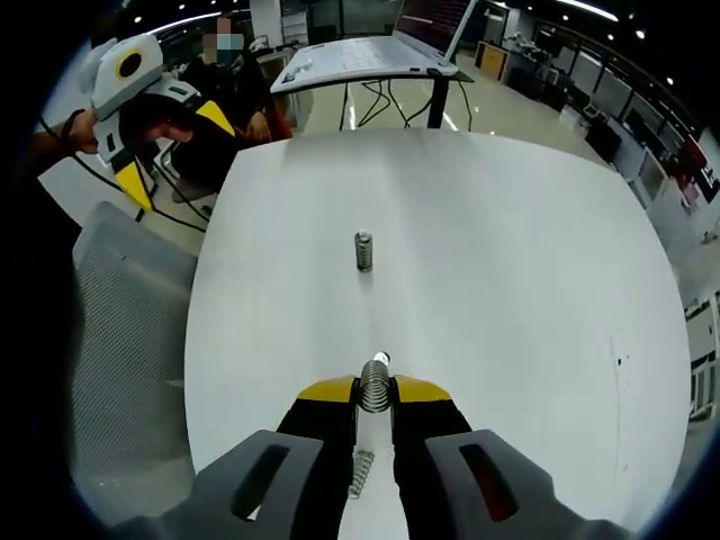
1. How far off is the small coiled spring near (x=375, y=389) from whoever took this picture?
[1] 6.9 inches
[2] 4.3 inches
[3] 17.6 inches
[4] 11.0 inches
[2]
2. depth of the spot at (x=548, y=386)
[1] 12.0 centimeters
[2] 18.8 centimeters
[2]
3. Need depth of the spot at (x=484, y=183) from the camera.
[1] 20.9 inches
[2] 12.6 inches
[2]
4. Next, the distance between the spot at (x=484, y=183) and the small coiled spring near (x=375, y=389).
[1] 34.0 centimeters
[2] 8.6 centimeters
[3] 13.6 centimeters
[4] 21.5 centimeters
[1]
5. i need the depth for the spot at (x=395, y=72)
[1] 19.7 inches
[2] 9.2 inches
[2]
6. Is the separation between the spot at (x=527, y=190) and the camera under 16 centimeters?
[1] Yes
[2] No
[2]
